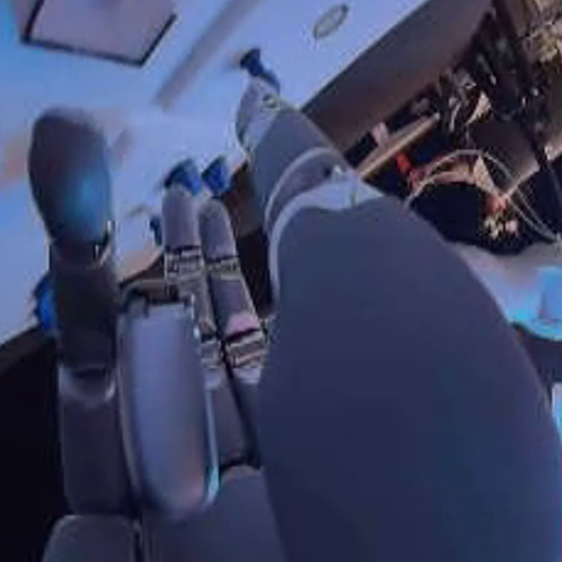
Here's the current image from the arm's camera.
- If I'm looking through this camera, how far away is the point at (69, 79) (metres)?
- 0.094 metres
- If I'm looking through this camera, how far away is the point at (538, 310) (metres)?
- 0.394 metres
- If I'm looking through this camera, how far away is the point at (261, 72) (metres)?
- 0.145 metres
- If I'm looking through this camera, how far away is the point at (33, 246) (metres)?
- 0.164 metres
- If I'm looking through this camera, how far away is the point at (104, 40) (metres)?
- 0.072 metres
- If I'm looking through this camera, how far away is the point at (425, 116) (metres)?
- 1.372 metres
